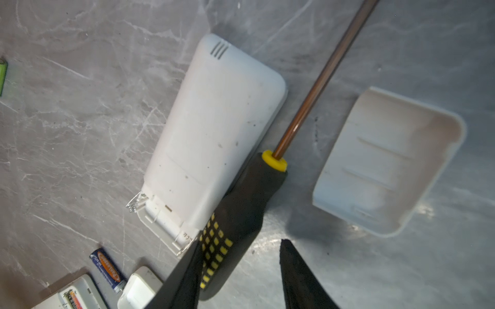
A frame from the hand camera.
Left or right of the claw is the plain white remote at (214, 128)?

left

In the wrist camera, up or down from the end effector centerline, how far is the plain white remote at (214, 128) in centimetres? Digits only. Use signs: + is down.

-5.5

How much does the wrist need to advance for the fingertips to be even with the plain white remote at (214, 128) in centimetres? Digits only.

2.7

